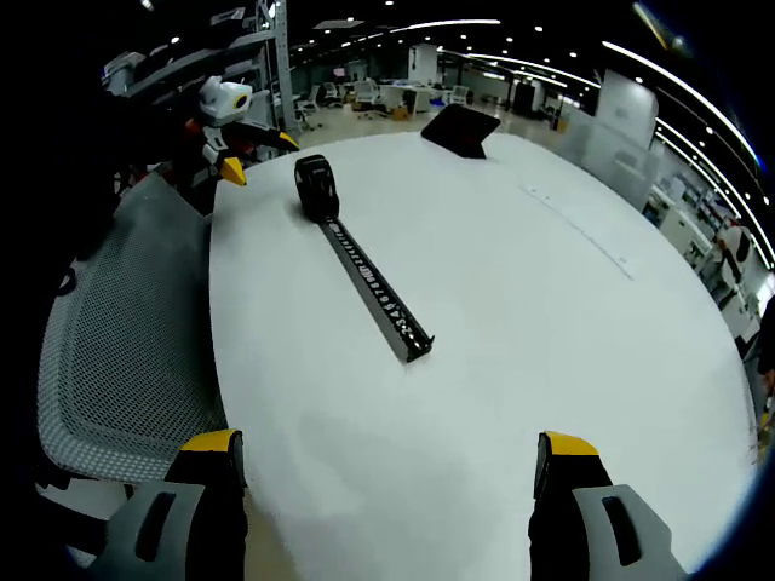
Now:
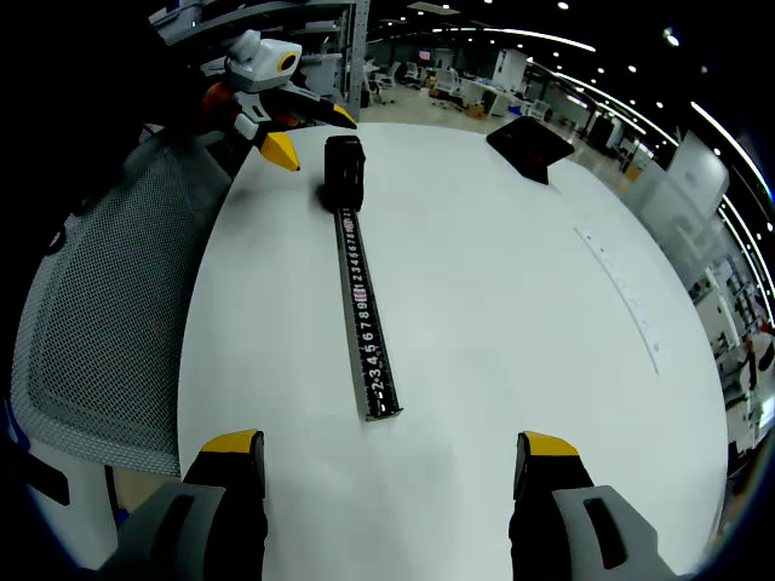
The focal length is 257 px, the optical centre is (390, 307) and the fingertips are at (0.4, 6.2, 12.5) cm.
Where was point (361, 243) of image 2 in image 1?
[351, 239]
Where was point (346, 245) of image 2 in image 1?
[341, 243]
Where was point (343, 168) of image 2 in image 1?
[319, 183]
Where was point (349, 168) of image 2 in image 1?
[324, 182]
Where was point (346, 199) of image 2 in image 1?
[325, 209]
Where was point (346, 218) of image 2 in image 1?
[330, 223]
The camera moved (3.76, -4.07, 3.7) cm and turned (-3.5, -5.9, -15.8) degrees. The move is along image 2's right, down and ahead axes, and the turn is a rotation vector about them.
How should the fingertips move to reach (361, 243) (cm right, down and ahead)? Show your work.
Match in image 1: (351, 239)
Lens distortion: small
Without the rotation = (351, 239) rotated by (3.5, 5.9, 15.8) degrees = (399, 218)
Disparity in x = 399 - 361 = 38 px
Pixels from centre = 399 - 390 = 9 px
Depth = (focal length * move right - pixels from centre * move ahead) / disparity = (257 * 3.76 - 9 * 3.7) / 38 = (966.32 - 33.3) / 38 = 933.02 / 38 = 24.6 cm
Right of the camera = (x - centre x) * depth / focal length = (361 - 390) * 24.6 / 257 = -2.8 cm
Down from the camera = (y - centre y) * depth / focal length = (243 - 307) * 24.6 / 257 = -6.1 cm
Offset = (right, down, depth) - fingertips = (-2.8, -6.1, 24.6) - (0.4, 6.2, 12.5) = (-3.2, -12.3, 12.1) cm
Is that point where the fingertips would close? no
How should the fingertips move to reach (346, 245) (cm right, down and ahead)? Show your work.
Match in image 1: (341, 243)
Lens distortion: small
Without the rotation = (341, 243) rotated by (3.5, 5.9, 15.8) degrees = (388, 220)
Disparity in x = 388 - 346 = 42 px
Pixels from centre = 388 - 390 = -2 px
Depth = (focal length * move right - pixels from centre * move ahead) / disparity = (257 * 3.76 - (-2) * 3.7) / 42 = (966.32 - (-7.4)) / 42 = 973.72 / 42 = 23.2 cm
Right of the camera ≈ -4.1 cm
Down from the camera ≈ -5.8 cm
Offset = (right, down, depth) - fingertips = (-4.1, -5.8, 23.2) - (0.4, 6.2, 12.5) = (-4.5, -12.0, 10.7) cm
Is that point where the fingertips would close? no
